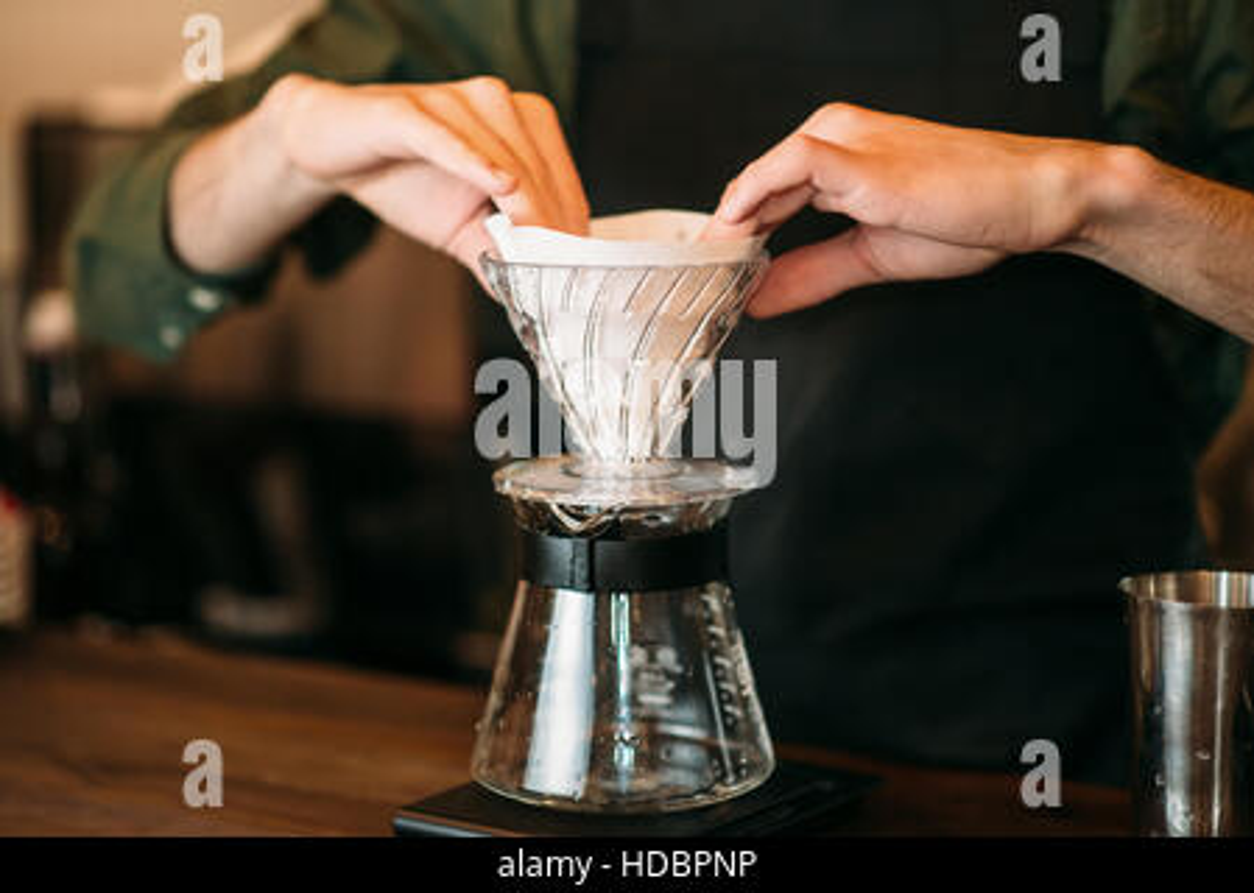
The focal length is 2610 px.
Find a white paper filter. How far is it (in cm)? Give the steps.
Location: (624, 319)
Edge pixels: (610, 461), (638, 213)
Span in pixels = sqrt((638 - 610)**2 + (461 - 213)**2) = 250 px
Actual span ~ 10.0 cm
Depth = focal length * actual span / span in pixels = 2610 * 10.0 / 250 = 104.4 cm
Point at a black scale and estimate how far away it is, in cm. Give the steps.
Location: (727, 819)
Edge pixels: (392, 824), (878, 779)
Span in pixels = sqrt((878 - 392)**2 + (824 - 779)**2) = 488 px
Actual span ~ 19.7 cm
Depth = focal length * actual span / span in pixels = 2610 * 19.7 / 488 = 105.4 cm
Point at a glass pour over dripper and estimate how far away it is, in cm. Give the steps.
Location: (624, 556)
Edge pixels: (624, 272), (624, 807)
Span in pixels = 807 - 272 = 535 px
Actual span ~ 21.7 cm
Depth = focal length * actual span / span in pixels = 2610 * 21.7 / 535 = 105.9 cm
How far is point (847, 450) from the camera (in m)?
1.318
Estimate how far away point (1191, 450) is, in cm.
132.2
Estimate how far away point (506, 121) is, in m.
1.148
